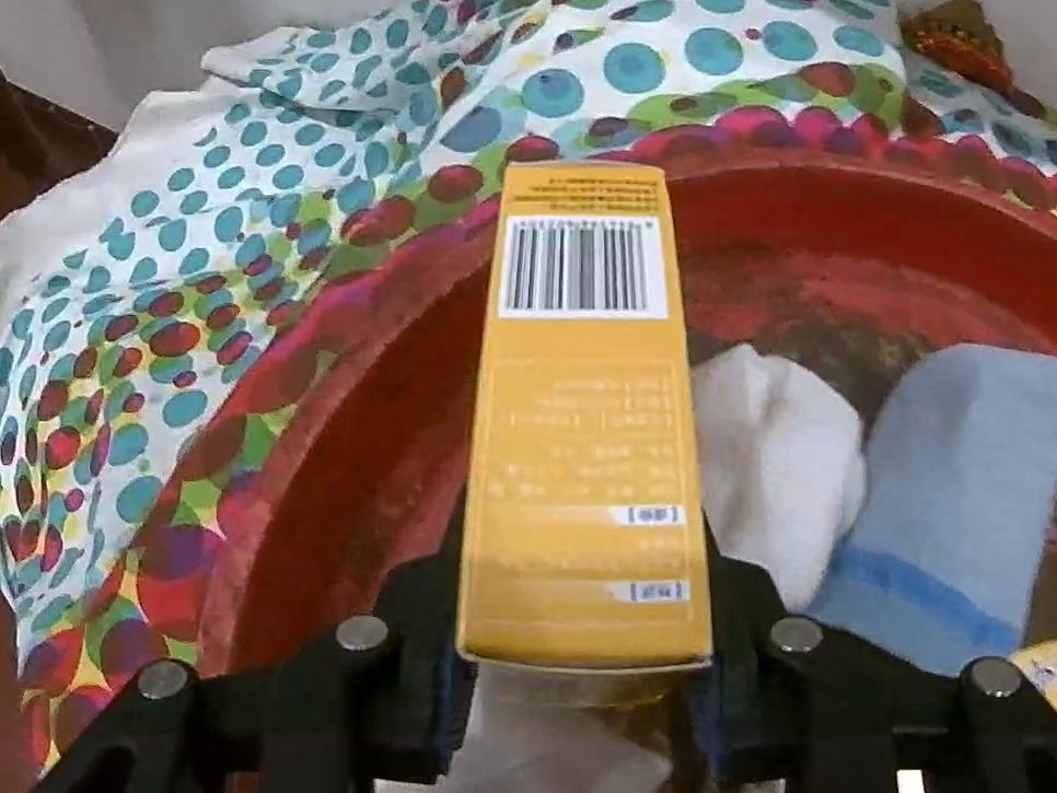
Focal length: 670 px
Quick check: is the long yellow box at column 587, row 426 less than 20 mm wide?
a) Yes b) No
b

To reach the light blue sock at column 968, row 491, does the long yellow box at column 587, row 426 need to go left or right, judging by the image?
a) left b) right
b

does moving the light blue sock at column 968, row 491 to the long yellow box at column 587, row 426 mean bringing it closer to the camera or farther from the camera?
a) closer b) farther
a

